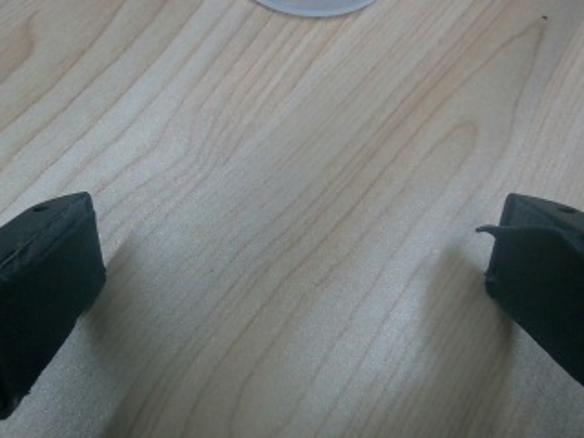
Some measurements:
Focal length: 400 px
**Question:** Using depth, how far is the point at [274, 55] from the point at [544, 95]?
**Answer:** 8.1 cm

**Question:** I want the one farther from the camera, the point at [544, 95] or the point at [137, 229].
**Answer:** The point at [544, 95]

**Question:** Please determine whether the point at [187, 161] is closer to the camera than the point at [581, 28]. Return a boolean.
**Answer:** True

